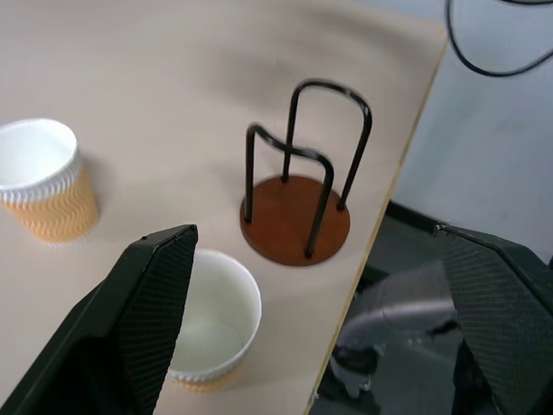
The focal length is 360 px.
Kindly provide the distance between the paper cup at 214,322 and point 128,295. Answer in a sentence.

Taking depth into account, the paper cup at 214,322 and point 128,295 are 209 mm apart.

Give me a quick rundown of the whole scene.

The camera looks down between two dark gripper fingers at a light tabletop. Two white cups with textured tan lower parts sit on the left side, and a round brown base with two dark wire loops stands near the table's edge. Past the edge there's a dim floor area, a pale wall and a black cable.

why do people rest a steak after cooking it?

Resting lets the juices settle back into the meat, so less runs out when you cut it.

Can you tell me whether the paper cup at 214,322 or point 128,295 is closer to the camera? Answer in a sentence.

Of the paper cup at 214,322 and point 128,295, the one in front from the camera's view is point 128,295.

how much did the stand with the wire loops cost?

Can't tell, the photo doesn't show what it cost.

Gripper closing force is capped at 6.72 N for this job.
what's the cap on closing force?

6.72 N

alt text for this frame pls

A wrist camera view of a pale tabletop with cups and a small stand with a round brown base and dark wire loops.

